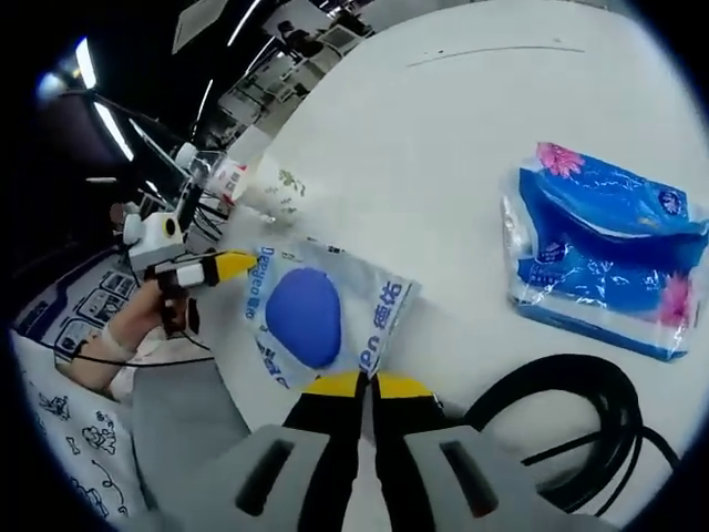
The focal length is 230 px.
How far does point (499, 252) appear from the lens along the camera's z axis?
0.119m

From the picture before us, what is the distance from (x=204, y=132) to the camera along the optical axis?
3.764 m

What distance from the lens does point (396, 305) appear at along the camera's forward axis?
0.137 metres

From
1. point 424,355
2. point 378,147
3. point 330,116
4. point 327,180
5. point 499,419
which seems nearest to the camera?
point 499,419

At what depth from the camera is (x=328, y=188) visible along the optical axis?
253 mm

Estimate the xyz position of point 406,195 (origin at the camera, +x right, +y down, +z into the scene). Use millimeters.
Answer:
(32, -58, 178)

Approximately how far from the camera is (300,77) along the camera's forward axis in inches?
111.73

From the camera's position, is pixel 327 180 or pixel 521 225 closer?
pixel 521 225

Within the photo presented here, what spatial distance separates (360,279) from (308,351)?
67 millimetres

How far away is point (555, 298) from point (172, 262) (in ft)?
1.152

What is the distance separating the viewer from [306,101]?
55.7 cm

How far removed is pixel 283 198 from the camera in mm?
236

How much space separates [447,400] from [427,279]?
0.243ft

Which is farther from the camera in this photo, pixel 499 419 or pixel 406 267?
pixel 406 267

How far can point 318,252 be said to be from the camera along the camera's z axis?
7.70 inches

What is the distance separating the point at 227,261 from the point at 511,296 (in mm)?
255

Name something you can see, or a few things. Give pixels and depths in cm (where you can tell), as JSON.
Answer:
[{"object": "wet-wipe pouch", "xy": [322, 316], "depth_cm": 16.6}, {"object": "blue tissue pack", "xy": [604, 261]}, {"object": "black cable", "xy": [575, 416]}]

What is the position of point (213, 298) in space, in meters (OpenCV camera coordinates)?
(-0.312, 0.061, 0.402)
